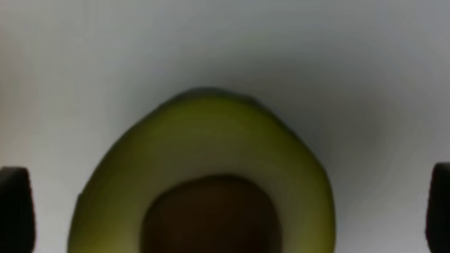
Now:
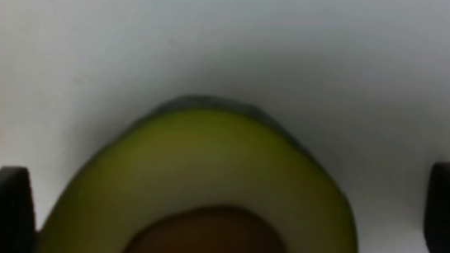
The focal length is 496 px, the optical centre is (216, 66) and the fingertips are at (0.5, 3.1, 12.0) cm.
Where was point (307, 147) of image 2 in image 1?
[293, 129]
